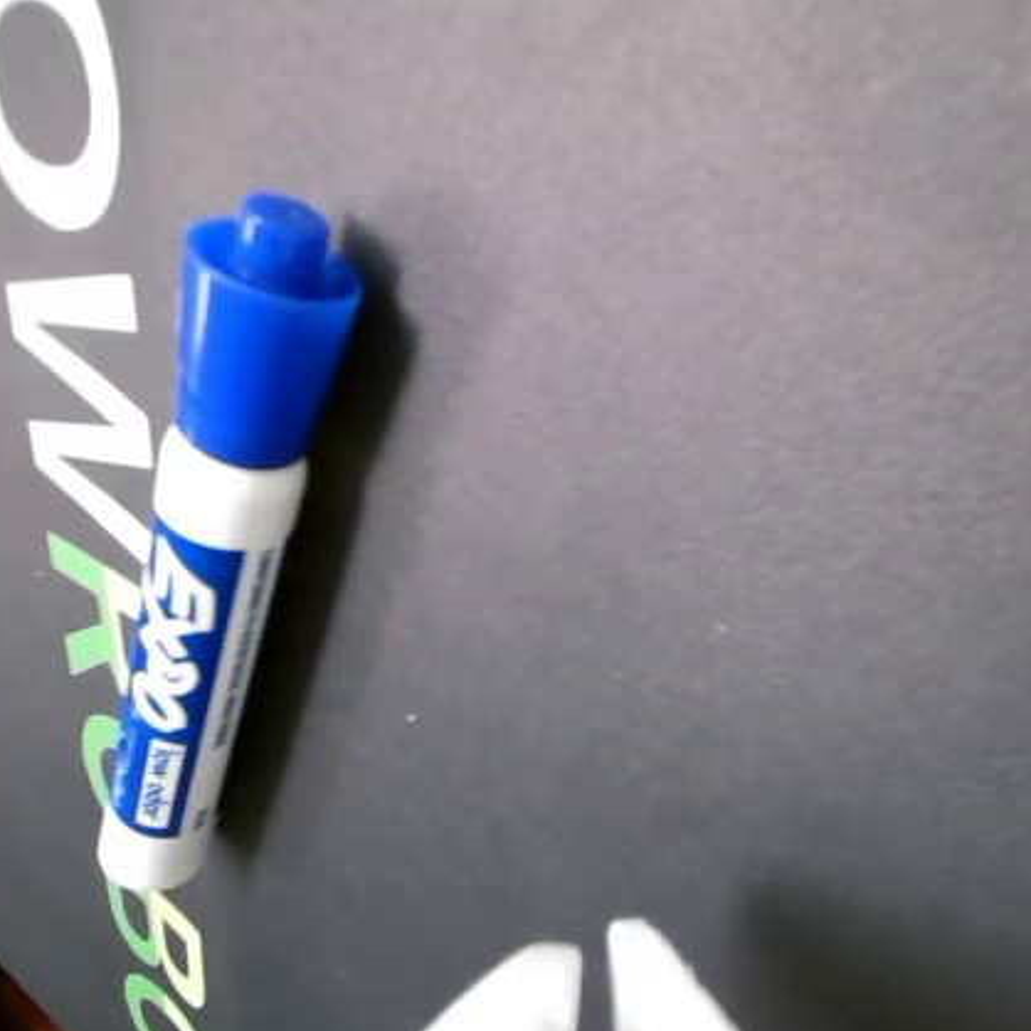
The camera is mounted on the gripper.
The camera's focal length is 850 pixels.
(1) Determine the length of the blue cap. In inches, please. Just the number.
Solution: 1.2
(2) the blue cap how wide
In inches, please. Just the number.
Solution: 0.7
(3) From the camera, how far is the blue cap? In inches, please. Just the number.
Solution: 3.4
